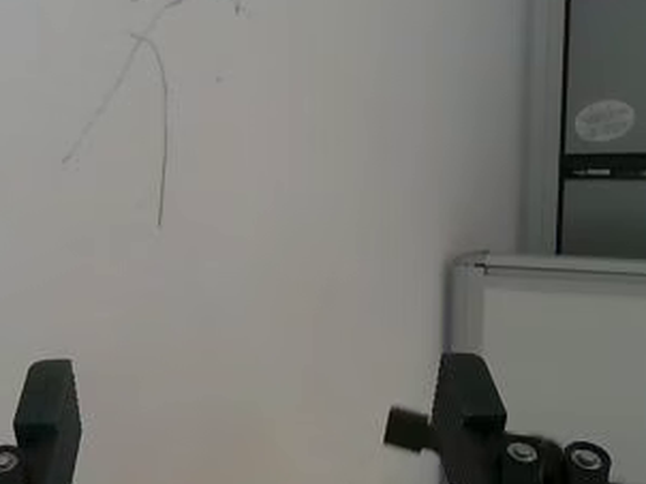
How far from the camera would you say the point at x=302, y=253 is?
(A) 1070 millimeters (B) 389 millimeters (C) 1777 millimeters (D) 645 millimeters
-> D
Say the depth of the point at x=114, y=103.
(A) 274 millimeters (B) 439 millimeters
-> B
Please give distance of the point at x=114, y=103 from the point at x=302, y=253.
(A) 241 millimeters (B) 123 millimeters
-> A
